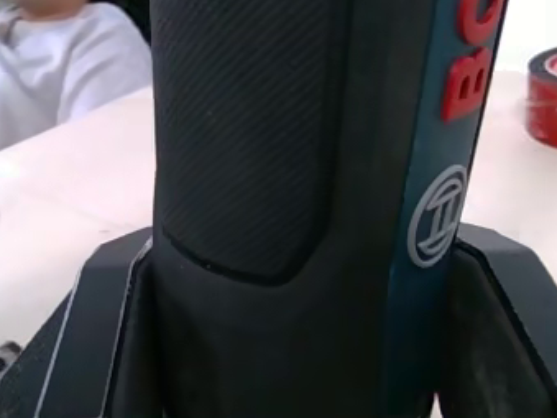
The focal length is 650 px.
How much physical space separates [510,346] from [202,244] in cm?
3.3

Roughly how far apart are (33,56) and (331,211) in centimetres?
97.6

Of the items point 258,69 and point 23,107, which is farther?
point 23,107

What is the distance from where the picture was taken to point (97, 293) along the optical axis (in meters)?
0.072

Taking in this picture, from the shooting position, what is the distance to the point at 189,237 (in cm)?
6.9

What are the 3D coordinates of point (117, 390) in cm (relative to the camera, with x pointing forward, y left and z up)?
(6.1, 1.6, -1.8)

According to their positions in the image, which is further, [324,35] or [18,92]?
[18,92]

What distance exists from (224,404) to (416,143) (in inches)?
1.46

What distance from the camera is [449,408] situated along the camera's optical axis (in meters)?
0.083

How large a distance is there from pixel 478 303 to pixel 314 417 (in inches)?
0.89

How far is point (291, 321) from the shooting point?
2.67 inches

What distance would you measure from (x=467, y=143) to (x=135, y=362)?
0.137 feet

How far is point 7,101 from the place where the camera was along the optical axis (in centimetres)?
90.8

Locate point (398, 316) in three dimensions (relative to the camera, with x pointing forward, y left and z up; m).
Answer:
(0.070, -0.013, -0.012)

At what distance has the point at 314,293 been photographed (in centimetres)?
6.6

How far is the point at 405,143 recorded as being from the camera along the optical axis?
61 mm

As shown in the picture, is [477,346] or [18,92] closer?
[477,346]

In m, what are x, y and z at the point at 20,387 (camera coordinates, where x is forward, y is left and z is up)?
(0.060, 0.025, -0.017)

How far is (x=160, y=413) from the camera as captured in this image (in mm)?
84

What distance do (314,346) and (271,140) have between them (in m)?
0.023

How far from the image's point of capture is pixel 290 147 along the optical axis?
0.201ft
